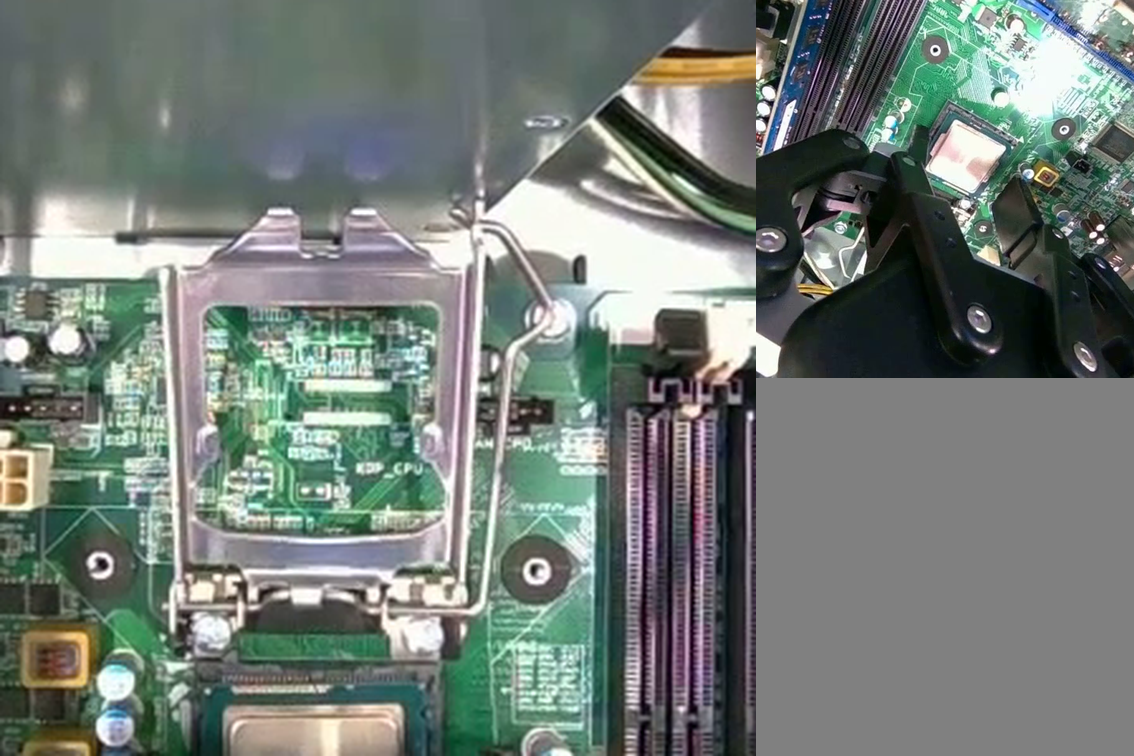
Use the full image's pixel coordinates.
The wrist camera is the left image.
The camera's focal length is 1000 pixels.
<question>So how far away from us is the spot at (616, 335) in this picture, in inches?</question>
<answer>7.1 in</answer>
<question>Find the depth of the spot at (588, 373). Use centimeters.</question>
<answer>18.0 cm</answer>
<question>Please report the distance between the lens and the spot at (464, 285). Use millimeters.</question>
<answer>154 mm</answer>
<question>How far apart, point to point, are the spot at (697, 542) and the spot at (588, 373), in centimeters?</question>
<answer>3.4 cm</answer>
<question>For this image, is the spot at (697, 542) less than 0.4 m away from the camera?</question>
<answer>yes</answer>
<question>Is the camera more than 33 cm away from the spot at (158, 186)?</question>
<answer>no</answer>
